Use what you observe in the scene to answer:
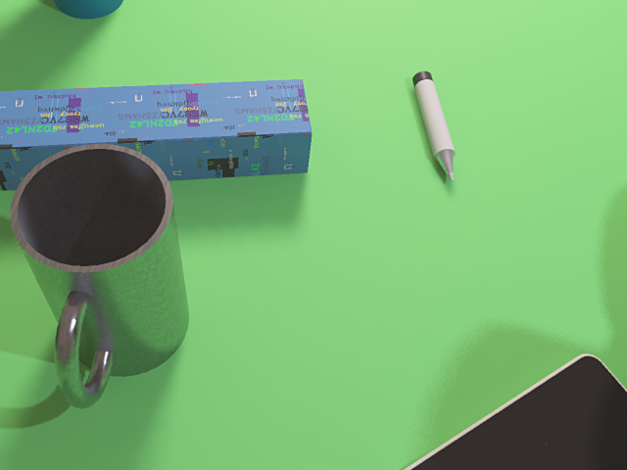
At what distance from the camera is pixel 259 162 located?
46.2 centimetres

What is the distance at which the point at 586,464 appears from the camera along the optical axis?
0.377 metres

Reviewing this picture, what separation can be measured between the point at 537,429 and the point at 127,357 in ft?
0.726

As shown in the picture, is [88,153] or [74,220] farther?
[74,220]

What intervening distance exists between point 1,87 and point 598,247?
0.418 meters

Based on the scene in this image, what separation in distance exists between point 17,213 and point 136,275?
0.189ft

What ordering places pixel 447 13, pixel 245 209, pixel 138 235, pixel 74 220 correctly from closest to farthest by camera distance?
pixel 74 220, pixel 138 235, pixel 245 209, pixel 447 13

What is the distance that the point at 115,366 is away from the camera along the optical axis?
38.0cm

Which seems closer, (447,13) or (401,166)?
(401,166)

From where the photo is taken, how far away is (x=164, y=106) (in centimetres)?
44.7

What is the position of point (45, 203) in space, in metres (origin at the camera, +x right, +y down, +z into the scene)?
(-0.127, -0.015, 0.340)

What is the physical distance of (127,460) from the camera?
0.368m

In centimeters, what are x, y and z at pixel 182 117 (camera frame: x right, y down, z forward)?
(-8.1, -7.2, 44.3)

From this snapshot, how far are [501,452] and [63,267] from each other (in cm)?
24.0

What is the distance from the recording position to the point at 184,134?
17.16 inches

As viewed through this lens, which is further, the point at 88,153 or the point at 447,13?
the point at 447,13

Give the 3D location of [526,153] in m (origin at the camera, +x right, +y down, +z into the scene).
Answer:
(0.150, -0.058, 0.504)

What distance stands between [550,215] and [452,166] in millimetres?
72

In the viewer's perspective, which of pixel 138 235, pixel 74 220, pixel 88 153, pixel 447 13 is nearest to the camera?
pixel 88 153

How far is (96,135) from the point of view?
43.0 centimetres

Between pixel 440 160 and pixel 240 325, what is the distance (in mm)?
178

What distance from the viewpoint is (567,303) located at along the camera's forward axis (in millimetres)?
440

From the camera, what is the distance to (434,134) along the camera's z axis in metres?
0.491
